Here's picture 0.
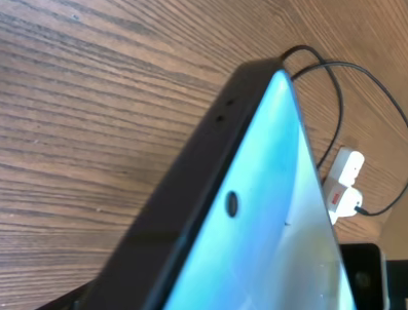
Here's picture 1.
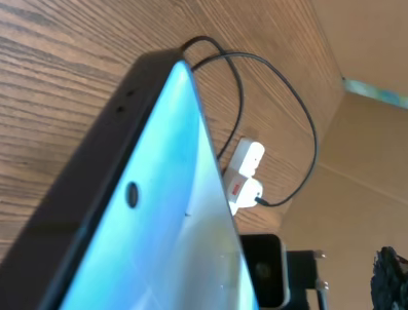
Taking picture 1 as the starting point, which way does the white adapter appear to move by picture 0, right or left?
Right
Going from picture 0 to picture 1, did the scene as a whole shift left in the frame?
Yes
